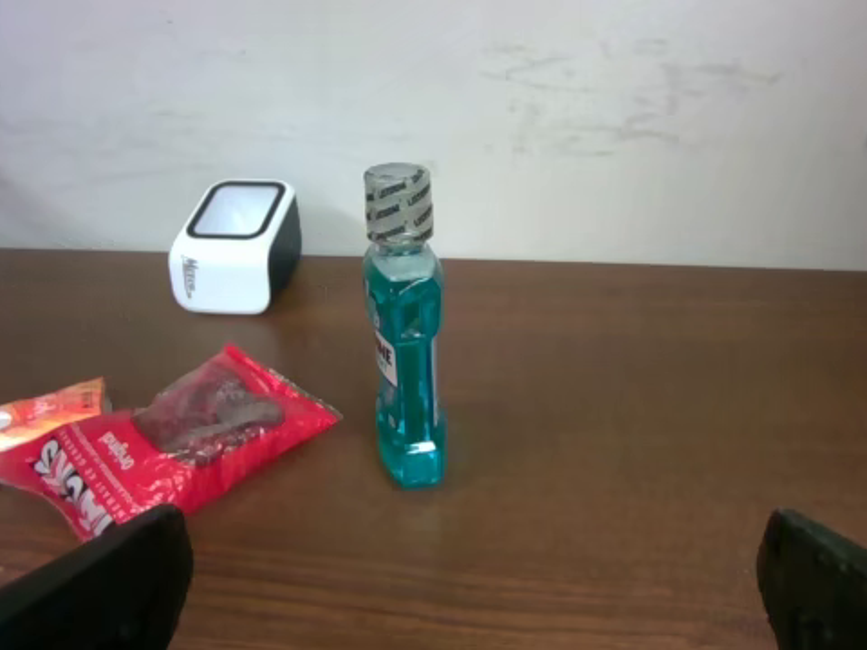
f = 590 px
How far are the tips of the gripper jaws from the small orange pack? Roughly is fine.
0.37 m
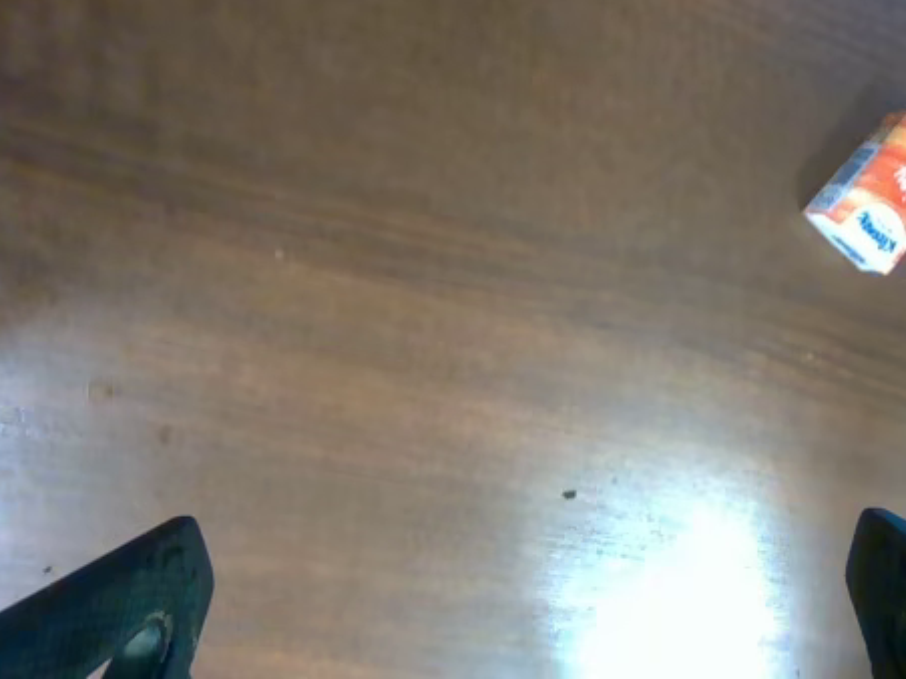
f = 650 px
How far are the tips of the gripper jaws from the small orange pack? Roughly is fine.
0.34 m
